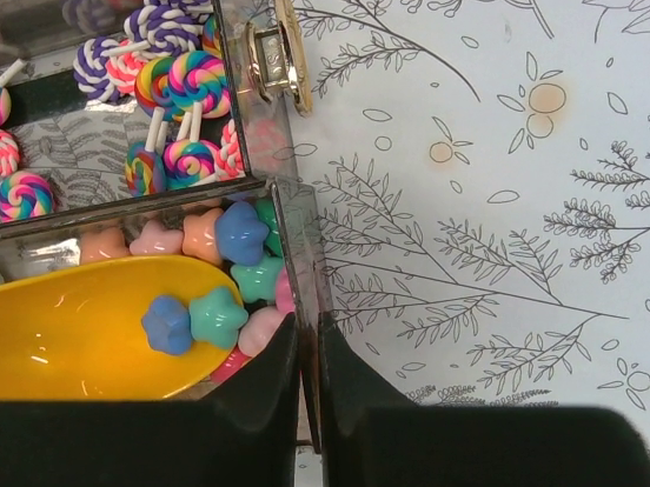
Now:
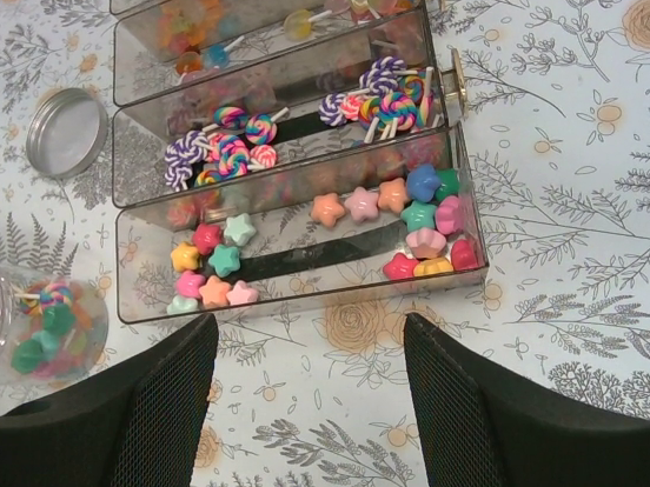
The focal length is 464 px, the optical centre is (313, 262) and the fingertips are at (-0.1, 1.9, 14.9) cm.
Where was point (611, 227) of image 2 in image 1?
[532, 290]
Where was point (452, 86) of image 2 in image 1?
[278, 64]
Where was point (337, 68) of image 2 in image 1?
out of view
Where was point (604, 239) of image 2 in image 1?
[520, 308]
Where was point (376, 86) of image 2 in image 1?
[159, 37]
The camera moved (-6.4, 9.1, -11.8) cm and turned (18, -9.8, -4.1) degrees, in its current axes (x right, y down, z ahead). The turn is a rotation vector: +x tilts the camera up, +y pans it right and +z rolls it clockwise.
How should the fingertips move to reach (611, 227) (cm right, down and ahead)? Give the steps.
In image 1: (532, 290)
Lens distortion: small
Corrected for the turn = (532, 290) rotated by (-18, 9.8, 4.1) degrees = (655, 479)
Shift in y = 479 - 227 = 252 px
Pixels from centre = 479 - 262 = 217 px
Depth = (focal length × move down - pixels from centre × move ahead) / shift = (464 × 9.1 - 217 × (-11.8)) / 252 = (4222.4 - (-2560.6)) / 252 = 6783 / 252 = 26.9 cm
Right of the camera ≈ 17.5 cm
Down from the camera ≈ -2.1 cm
From the fingertips = (right, down, depth) - fingertips = (17.5, -2.1, 26.9) - (-0.1, 1.9, 14.9) = (17.6, -4.0, 12.0) cm
Between the fingers? no
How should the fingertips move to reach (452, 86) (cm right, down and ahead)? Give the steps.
In image 1: (278, 64)
Lens distortion: small
Corrected for the turn = (278, 64) rotated by (-18, 9.8, 4.1) degrees = (366, 221)
Shift in y = 221 - 86 = 135 px
Pixels from centre = 221 - 262 = -41 px
Depth = (focal length × move down - pixels from centre × move ahead) / shift = (464 × 9.1 - (-41) × (-11.8)) / 135 = (4222.4 - 483.8) / 135 = 3738.6 / 135 = 27.7 cm
Right of the camera = (x - centre x) × depth / focal length = (452 - 313) × 27.7 / 464 = 8.3 cm
Down from the camera = (y - centre y) × depth / focal length = (86 - 262) × 27.7 / 464 = -10.5 cm
From the fingertips = (right, down, depth) - fingertips = (8.3, -10.5, 27.7) - (-0.1, 1.9, 14.9) = (8.4, -12.4, 12.8) cm
Between the fingers? no
